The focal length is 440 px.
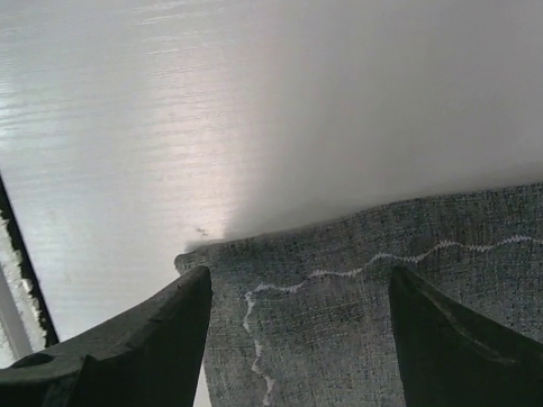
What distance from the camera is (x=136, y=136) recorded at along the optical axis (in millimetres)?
153

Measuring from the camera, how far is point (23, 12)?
14.8 centimetres

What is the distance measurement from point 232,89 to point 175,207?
4.6cm

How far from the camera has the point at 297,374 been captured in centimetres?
17.1

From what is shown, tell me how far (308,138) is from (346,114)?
0.014m

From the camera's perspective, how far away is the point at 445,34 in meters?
0.125

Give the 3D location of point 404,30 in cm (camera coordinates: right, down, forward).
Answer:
(3.9, -5.0, 12.7)

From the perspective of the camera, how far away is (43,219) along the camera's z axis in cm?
17.1

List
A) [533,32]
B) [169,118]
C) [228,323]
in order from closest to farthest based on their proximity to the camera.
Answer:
[533,32] → [169,118] → [228,323]

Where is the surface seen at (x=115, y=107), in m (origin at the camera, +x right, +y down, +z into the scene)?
(-0.052, -0.032, 0.151)

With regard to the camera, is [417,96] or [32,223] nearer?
[417,96]

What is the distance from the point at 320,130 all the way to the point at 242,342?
8.7 cm

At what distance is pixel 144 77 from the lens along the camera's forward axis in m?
0.146

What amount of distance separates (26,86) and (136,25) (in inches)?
1.80

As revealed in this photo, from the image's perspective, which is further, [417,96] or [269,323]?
[269,323]

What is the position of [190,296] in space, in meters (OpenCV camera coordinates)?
(-0.022, 0.025, 0.120)

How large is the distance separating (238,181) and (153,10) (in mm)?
58

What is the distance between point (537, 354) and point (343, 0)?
0.343 feet

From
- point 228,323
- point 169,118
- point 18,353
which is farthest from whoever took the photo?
point 18,353

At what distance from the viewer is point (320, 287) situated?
0.157 m

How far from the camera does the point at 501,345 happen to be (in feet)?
0.257

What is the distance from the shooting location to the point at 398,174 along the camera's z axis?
13.9 cm

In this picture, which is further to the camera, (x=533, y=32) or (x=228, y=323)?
(x=228, y=323)
